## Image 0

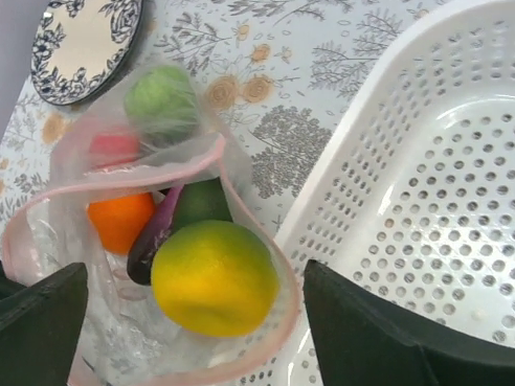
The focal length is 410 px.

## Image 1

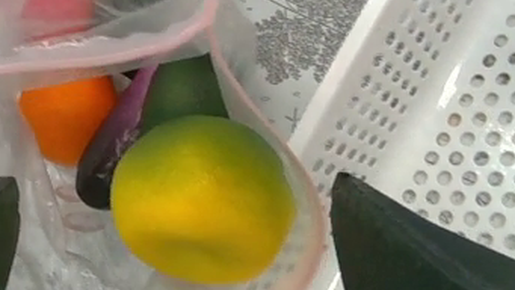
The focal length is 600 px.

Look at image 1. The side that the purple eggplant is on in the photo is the left.
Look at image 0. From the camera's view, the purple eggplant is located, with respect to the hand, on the left.
